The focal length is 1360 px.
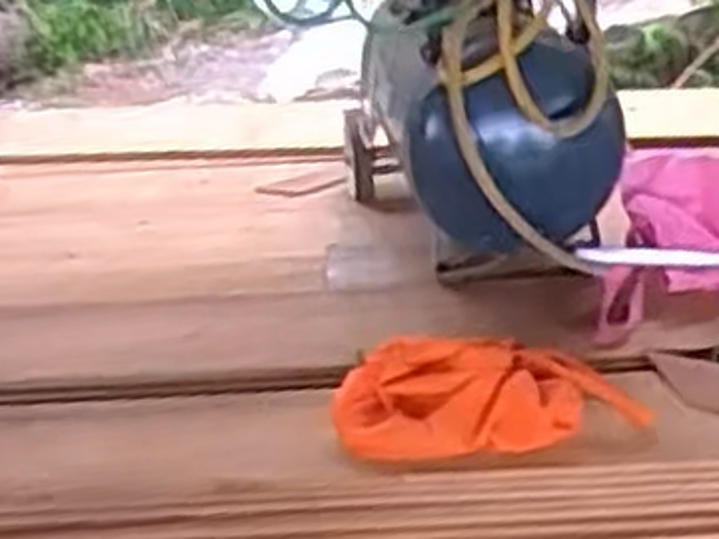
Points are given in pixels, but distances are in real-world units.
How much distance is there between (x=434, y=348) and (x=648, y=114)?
3.569ft

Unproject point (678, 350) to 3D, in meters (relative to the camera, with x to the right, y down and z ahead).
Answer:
(0.420, 0.106, 1.761)

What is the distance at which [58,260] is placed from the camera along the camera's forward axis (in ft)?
7.40

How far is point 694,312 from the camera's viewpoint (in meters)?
1.80

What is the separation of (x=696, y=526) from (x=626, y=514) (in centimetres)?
8.9

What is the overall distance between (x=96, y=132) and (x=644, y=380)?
1.38m

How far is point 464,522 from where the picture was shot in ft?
5.34

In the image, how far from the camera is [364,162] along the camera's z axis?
2382mm

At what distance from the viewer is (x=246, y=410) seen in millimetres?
1769

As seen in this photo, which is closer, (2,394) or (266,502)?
(266,502)

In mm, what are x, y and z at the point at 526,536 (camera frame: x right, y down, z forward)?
(204, 327, 1633)

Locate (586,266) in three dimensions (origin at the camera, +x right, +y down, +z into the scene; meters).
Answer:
(0.313, -0.004, 1.865)

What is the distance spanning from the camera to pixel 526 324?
1.84 meters

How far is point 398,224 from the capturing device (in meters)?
2.16

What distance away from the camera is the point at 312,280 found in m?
2.03

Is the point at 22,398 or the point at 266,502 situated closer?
the point at 266,502

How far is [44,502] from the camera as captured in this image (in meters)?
1.65

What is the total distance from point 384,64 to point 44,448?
67.2 centimetres

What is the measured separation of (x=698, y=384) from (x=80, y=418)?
2.637 feet

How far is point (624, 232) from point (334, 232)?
502mm
